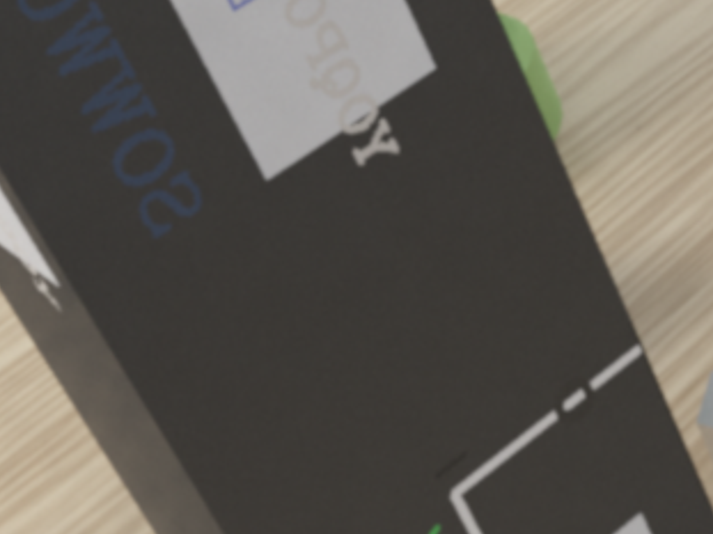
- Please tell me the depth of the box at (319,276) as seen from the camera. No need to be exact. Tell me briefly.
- Its depth is about 0.26 m.
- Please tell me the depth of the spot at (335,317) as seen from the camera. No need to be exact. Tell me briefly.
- Its depth is about 0.26 m.
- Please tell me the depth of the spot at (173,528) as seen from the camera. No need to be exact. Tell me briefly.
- Its depth is about 0.31 m.
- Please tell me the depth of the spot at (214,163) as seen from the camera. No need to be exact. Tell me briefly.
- Its depth is about 0.25 m.
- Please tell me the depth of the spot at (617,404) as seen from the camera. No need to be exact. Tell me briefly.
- Its depth is about 0.29 m.
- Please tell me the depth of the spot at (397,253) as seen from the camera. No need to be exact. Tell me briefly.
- Its depth is about 0.27 m.
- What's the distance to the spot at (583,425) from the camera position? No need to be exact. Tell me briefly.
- Around 0.29 m.
